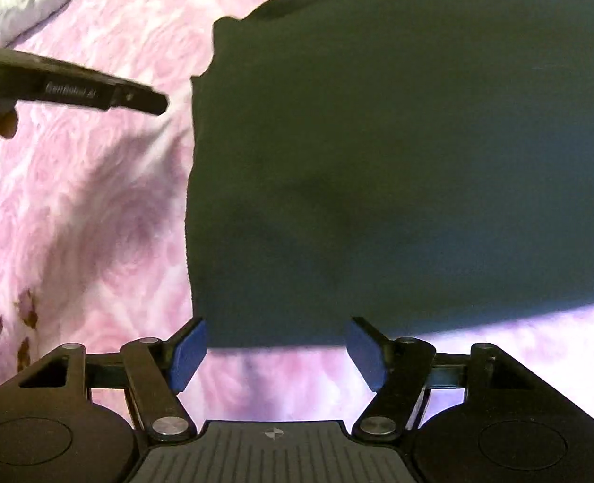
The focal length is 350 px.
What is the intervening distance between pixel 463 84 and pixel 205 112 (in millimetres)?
203

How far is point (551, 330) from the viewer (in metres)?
0.169

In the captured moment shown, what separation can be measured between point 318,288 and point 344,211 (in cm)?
4.9

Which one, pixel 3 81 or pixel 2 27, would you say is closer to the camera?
pixel 3 81

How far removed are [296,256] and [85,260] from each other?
0.185m

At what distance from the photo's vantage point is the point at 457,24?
232 mm

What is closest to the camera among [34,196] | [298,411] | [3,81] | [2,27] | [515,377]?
[515,377]

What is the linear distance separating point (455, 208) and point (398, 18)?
0.559 ft

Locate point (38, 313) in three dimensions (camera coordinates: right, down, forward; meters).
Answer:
(-0.242, 0.068, 0.265)

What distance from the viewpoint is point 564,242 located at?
0.588 feet

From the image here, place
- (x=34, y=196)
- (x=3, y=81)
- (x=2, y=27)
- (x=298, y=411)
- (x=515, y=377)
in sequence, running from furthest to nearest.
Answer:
(x=2, y=27) → (x=34, y=196) → (x=298, y=411) → (x=3, y=81) → (x=515, y=377)

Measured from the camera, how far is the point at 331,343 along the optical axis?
20.0 cm

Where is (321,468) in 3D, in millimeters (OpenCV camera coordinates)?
(5, 36, 48)

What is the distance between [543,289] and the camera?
0.177 metres

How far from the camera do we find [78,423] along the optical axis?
0.165 feet

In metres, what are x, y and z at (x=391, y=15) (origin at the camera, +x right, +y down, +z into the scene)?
(0.084, -0.190, 0.248)

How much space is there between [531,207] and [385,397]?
0.618 ft

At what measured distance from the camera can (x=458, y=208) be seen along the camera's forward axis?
0.672 ft

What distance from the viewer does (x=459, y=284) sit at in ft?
0.634

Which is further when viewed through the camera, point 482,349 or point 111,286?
point 111,286

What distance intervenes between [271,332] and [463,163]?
16.5cm

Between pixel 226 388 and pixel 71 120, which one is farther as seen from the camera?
pixel 71 120

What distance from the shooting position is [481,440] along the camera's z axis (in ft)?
0.165
